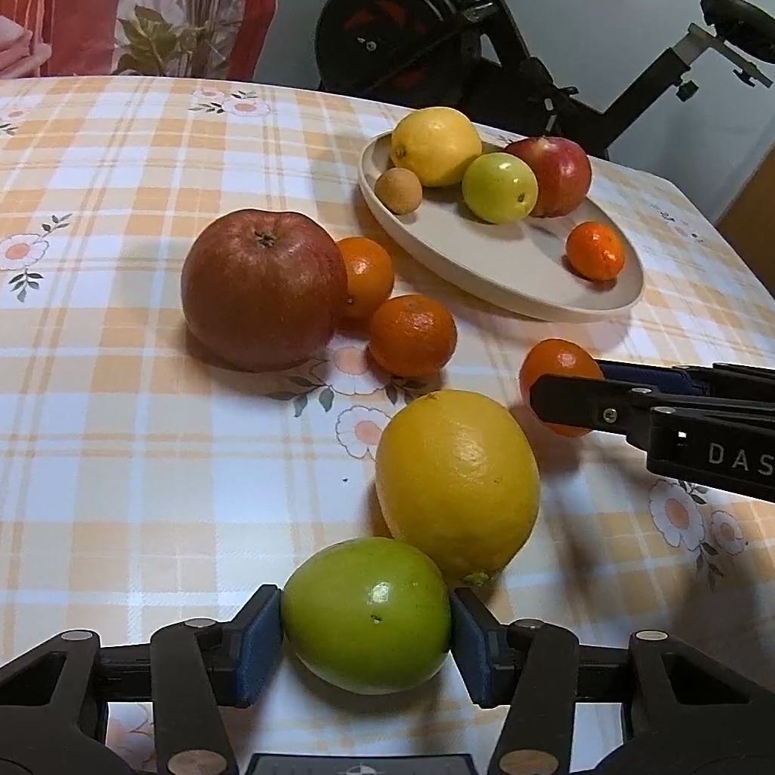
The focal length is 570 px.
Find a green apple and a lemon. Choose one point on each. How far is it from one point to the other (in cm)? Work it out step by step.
Green apple: at (367, 602), depth ≈ 13.2 cm
Lemon: at (456, 470), depth ≈ 16.3 cm
Difference across the image ≈ 4.1 cm
Depth difference = 16.3 − 13.2 = 3.1 cm
Straight-line distance = √(difference across the image² + depth difference²) = √(4.1² + 3.1²) = 5.1 cm
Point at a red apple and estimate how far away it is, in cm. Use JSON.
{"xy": [560, 164], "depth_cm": 31.6}
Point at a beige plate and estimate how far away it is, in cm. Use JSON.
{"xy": [514, 266], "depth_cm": 31.4}
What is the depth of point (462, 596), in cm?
14.1
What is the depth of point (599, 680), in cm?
9.3
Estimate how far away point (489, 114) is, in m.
1.127
